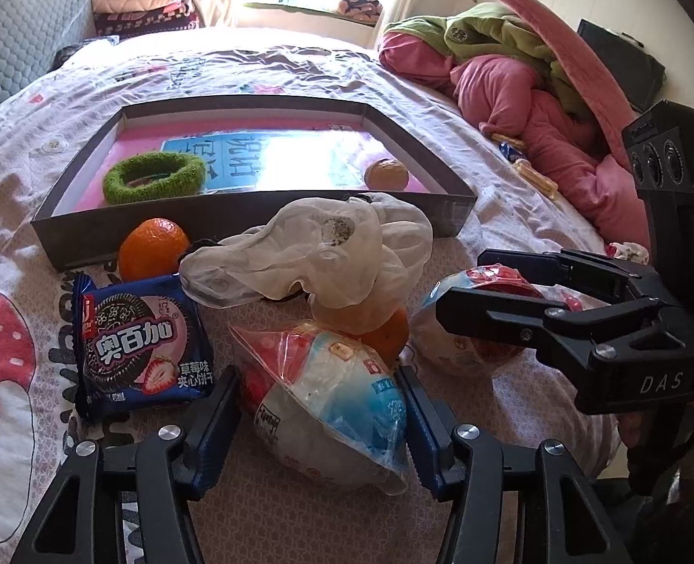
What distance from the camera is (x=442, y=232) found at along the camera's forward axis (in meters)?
0.228

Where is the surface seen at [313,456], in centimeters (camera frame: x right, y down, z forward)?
(-0.9, 5.1, 7.9)

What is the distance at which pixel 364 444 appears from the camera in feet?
0.248

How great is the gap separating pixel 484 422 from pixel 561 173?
0.585m

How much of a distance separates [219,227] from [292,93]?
1.239ft

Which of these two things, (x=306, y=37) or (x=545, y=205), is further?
(x=306, y=37)

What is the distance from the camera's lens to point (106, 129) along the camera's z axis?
201mm

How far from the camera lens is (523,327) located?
0.097 meters

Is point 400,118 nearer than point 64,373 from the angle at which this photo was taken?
No

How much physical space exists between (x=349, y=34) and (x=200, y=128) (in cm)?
294.9

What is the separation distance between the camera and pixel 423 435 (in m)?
0.080

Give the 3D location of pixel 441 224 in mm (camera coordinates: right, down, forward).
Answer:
(72, -43, 220)

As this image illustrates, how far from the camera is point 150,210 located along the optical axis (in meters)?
0.130

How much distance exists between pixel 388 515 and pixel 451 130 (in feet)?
1.757

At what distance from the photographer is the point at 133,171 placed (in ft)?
0.567

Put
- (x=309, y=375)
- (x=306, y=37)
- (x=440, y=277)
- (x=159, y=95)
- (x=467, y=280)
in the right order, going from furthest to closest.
(x=306, y=37) > (x=159, y=95) > (x=440, y=277) > (x=467, y=280) > (x=309, y=375)

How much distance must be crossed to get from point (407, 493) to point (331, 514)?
3.2 cm

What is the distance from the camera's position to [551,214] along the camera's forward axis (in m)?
0.329

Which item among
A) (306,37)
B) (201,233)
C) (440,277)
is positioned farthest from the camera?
(306,37)

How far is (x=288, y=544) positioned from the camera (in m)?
0.079

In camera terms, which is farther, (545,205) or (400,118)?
(400,118)

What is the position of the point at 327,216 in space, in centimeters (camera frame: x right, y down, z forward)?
(-0.6, -2.1, 9.5)

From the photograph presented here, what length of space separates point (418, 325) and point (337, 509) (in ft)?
0.301
